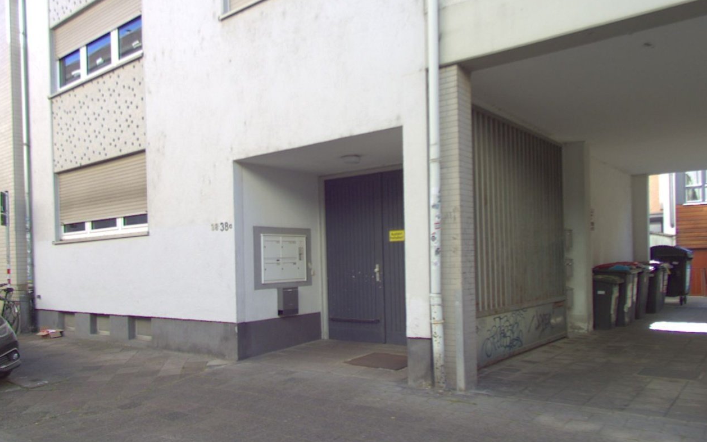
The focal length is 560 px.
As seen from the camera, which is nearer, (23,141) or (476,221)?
(476,221)

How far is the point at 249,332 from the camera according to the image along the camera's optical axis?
7638mm

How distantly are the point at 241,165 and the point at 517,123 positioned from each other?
3.71m

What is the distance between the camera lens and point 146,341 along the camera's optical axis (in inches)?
350

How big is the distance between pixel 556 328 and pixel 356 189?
11.8ft

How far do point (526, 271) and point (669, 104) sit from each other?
284 cm

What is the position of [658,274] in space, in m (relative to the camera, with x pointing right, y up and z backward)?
(6.44, -1.13, -12.75)

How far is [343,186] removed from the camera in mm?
8915

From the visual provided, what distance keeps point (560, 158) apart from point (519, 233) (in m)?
2.11

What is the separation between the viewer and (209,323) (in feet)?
25.5

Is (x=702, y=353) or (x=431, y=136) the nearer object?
(x=431, y=136)

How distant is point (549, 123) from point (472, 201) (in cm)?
347

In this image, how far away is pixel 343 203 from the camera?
8.90 meters

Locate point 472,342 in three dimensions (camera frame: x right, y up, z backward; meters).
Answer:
(1.19, -1.20, -5.77)

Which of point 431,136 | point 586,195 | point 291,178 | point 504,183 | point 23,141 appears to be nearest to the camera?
point 431,136

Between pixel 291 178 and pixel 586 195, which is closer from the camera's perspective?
pixel 291 178

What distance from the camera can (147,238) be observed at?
341 inches

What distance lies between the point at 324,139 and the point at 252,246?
202 centimetres

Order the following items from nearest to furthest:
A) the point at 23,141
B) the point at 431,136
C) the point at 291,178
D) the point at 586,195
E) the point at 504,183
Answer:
the point at 431,136 < the point at 504,183 < the point at 291,178 < the point at 586,195 < the point at 23,141

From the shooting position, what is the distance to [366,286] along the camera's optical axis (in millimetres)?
8710

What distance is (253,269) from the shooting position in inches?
306

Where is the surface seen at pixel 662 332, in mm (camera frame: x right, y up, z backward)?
(4997, -1788, -9731)

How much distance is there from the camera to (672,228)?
20895mm
